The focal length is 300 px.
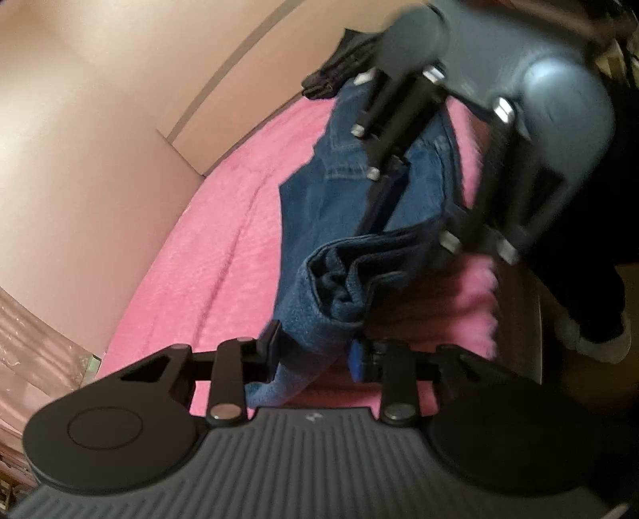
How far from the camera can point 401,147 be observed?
0.485ft

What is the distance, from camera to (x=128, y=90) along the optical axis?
1.31 m

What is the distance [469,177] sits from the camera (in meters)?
0.25

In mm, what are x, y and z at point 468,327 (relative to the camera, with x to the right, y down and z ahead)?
(101, 47, 176)

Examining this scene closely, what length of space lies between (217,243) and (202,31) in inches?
40.96

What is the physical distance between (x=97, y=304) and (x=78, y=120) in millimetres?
988

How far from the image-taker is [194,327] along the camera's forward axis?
1.577ft

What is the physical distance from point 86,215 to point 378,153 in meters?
1.53

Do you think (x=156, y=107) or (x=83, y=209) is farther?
(x=156, y=107)

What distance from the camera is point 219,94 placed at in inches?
47.52

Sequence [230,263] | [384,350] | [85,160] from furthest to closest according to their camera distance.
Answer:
[85,160] > [230,263] > [384,350]

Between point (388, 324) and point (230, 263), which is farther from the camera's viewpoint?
point (230, 263)

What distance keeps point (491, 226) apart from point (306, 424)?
10.5cm

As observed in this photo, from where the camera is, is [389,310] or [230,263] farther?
[230,263]

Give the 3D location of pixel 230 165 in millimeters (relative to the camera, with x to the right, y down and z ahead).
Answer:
(-348, -379, 1180)

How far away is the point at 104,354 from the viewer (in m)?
1.11

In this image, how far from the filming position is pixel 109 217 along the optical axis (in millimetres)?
1246

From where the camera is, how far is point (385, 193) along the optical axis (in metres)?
0.16

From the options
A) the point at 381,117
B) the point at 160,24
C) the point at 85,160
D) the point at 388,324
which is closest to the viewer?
the point at 381,117

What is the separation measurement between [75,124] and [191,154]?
29.14 inches

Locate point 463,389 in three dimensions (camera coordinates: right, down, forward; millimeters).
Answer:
(39, 34, 66)

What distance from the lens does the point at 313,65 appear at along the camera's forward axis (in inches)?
38.51
